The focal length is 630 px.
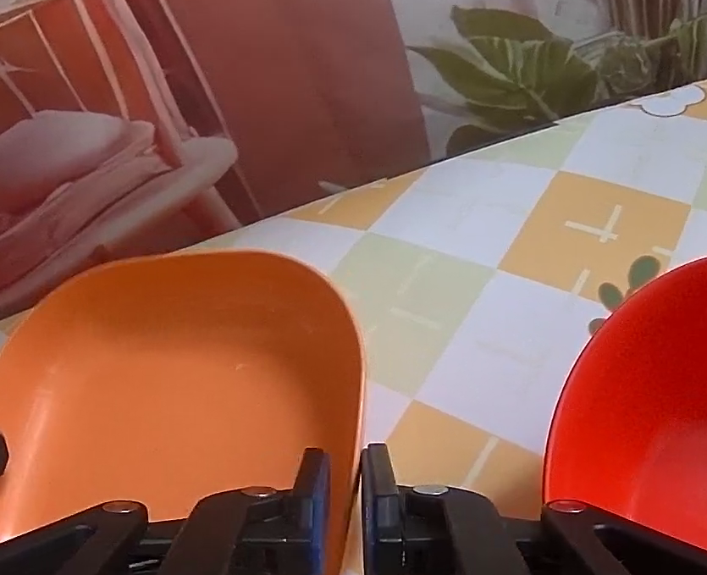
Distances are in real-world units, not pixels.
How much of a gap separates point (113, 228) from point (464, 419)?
0.266 metres

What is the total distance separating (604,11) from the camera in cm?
36.1

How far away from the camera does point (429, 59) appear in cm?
35.9

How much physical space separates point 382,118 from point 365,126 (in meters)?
0.012

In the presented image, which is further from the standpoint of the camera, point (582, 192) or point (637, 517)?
point (582, 192)

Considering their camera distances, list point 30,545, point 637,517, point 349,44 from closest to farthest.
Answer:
point 30,545 < point 637,517 < point 349,44

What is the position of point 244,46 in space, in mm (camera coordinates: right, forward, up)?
(-59, 325, 131)

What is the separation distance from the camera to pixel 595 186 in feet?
0.763

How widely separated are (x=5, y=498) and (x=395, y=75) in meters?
0.303

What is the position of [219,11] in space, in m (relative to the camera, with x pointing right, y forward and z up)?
(-0.069, 0.304, 0.145)

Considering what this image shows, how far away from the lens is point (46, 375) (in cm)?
19.4

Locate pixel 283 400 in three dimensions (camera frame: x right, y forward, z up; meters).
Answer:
(-0.020, 0.174, -0.031)

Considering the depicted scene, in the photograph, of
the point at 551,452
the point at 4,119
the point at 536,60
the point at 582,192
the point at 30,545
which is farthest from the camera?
the point at 536,60

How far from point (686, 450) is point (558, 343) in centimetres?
5.6

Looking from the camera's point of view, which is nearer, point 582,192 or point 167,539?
point 167,539

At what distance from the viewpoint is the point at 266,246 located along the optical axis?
0.264 metres

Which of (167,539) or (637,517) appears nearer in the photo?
(167,539)

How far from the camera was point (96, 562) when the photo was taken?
0.070m

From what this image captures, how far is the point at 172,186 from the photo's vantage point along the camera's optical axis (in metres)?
0.368

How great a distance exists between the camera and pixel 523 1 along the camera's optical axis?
345mm

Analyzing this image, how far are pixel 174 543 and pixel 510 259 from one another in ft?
0.558

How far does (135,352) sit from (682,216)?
19.9 cm

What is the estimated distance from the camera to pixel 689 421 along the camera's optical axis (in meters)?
0.155
